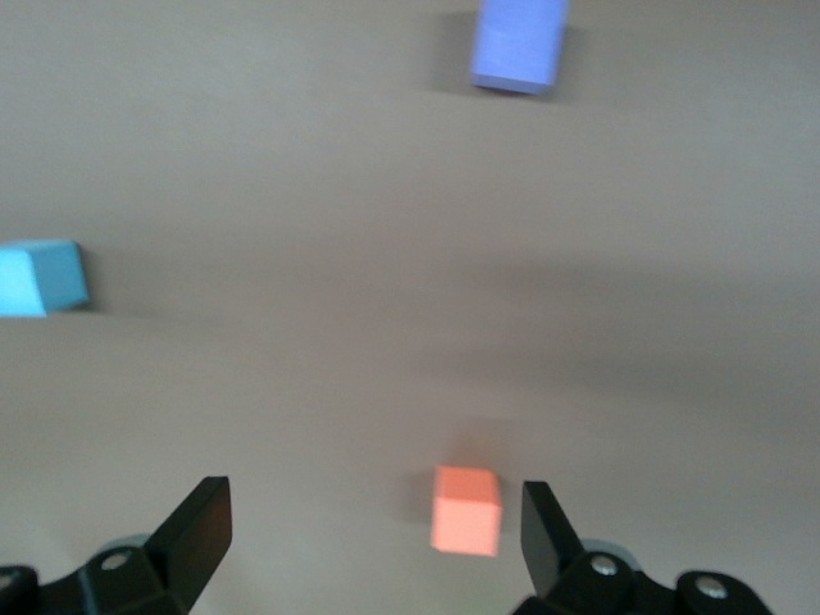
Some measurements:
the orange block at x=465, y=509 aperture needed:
7.0 cm
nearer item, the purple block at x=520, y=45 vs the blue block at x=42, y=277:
The purple block
